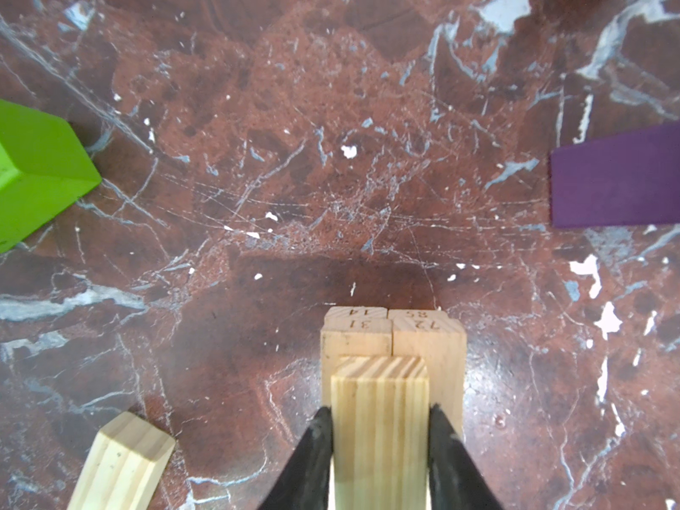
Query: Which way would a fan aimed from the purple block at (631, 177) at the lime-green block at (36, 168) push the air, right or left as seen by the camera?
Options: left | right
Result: left
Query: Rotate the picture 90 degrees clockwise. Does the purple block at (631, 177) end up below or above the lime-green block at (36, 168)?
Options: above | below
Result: below
